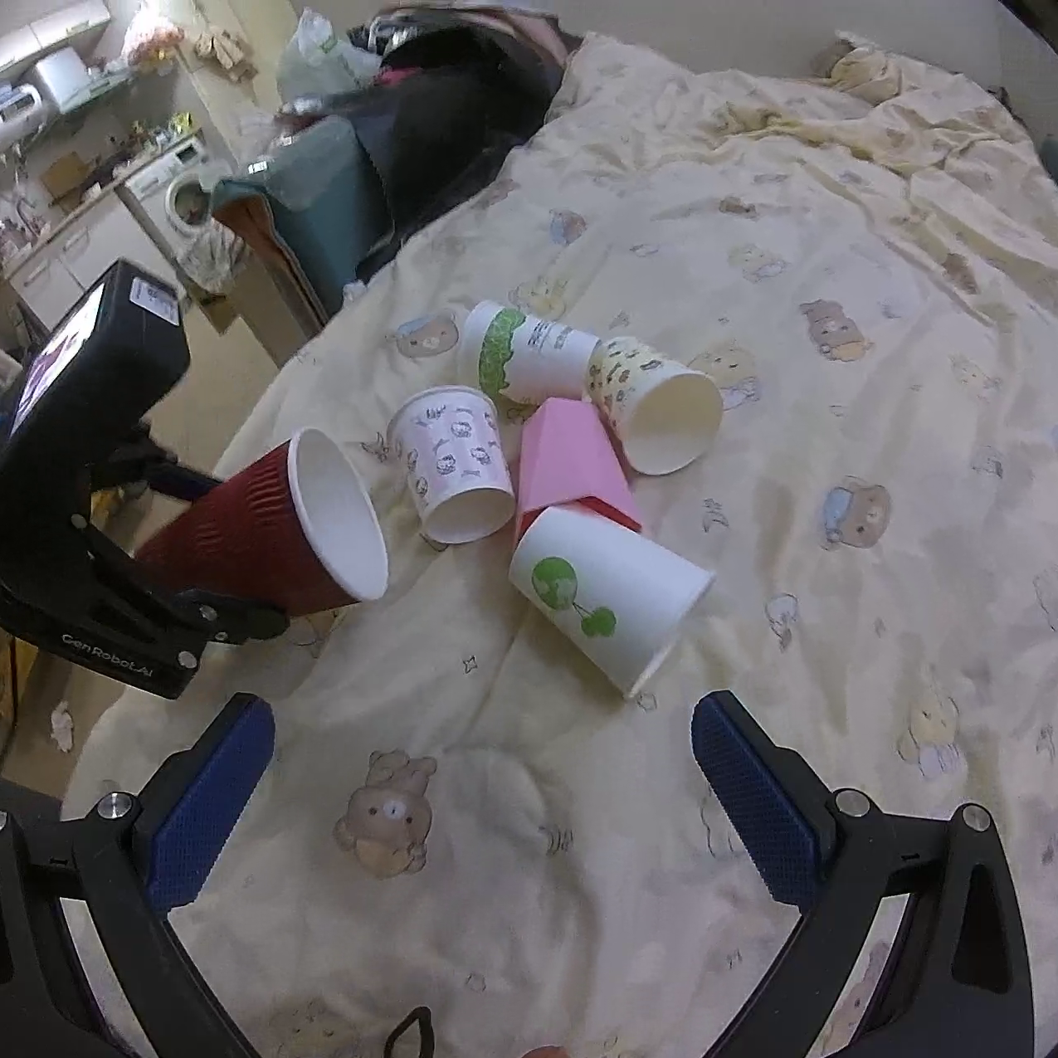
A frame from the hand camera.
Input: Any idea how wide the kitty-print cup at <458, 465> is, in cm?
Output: 5.5 centimetres or so.
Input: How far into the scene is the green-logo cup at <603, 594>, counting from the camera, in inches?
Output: I'd estimate 8.3 inches.
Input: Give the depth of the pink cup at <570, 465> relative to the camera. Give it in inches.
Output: Approximately 10.0 inches.
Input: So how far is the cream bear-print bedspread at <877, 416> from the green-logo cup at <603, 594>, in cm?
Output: Somewhere around 24.7 centimetres.
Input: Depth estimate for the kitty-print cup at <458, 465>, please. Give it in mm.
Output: I'd estimate 267 millimetres.
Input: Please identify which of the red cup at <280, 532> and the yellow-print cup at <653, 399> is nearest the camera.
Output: That's the red cup.
